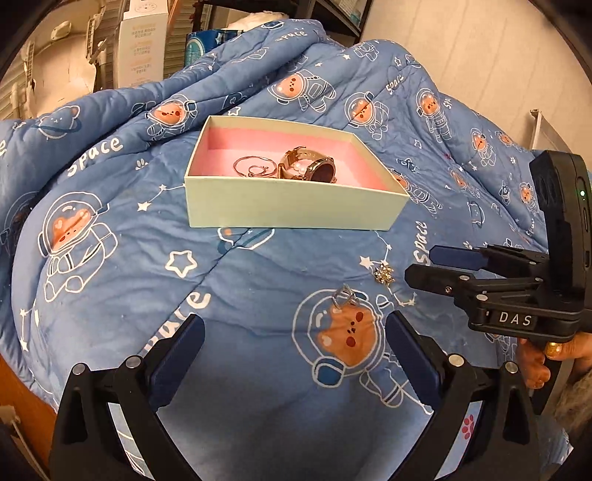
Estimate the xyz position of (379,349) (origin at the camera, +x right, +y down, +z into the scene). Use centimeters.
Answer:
(5.8, 6.8, 13.7)

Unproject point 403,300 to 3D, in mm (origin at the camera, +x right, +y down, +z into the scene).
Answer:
(91, 43, 172)

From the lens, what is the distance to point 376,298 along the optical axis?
168 millimetres

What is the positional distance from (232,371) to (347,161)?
0.30 m

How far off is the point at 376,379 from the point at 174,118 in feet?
1.16

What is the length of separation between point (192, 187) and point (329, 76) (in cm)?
32.2

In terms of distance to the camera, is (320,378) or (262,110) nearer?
(320,378)

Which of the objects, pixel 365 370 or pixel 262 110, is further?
pixel 262 110

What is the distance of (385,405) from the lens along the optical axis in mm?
106

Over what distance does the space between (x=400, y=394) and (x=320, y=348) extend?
0.06 m

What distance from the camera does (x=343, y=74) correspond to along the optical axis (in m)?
0.30

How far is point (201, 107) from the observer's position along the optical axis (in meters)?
0.25

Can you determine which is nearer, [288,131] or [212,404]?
[212,404]

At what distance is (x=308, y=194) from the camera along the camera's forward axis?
0.17 metres

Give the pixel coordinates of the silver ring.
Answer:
[346,296]

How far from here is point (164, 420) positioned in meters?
0.07

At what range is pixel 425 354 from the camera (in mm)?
69

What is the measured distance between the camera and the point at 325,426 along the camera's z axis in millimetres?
94
